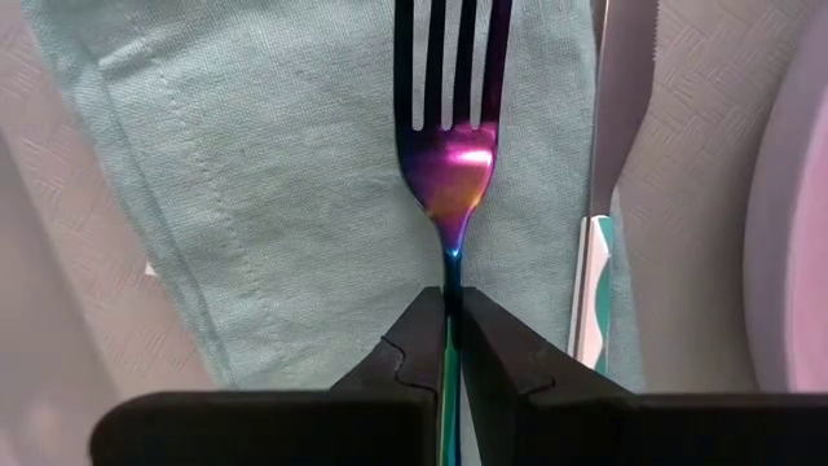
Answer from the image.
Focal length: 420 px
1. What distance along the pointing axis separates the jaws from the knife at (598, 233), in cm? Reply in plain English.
In the gripper's forward direction, the gap from the tips to the knife at (598, 233) measures 1.4 centimetres.
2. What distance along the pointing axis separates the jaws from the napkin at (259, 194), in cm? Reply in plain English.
In the gripper's forward direction, the gap from the tips to the napkin at (259, 194) measures 1.2 centimetres.
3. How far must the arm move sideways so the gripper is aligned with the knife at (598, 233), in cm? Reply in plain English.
Compared with the fingertips, the knife at (598, 233) sits off to the side by 4.1 centimetres right.
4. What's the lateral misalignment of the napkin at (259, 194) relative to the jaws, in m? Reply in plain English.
Seen from the wrist camera, the napkin at (259, 194) is offset from the fingertips by 0.052 metres left.
